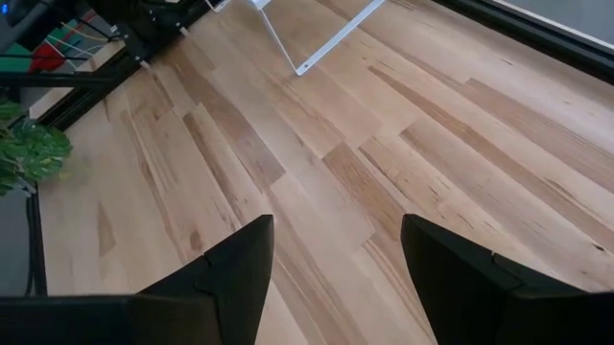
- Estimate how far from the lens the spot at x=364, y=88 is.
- about 425 millimeters
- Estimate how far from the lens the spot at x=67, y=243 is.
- about 502 millimeters
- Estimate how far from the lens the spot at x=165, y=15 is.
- about 631 millimeters
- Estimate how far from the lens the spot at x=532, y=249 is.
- about 281 millimeters
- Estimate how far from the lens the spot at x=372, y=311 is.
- about 305 millimeters
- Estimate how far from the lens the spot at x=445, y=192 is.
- about 329 millimeters
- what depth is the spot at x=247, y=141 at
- about 458 millimeters
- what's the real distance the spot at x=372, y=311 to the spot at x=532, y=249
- about 158 millimeters
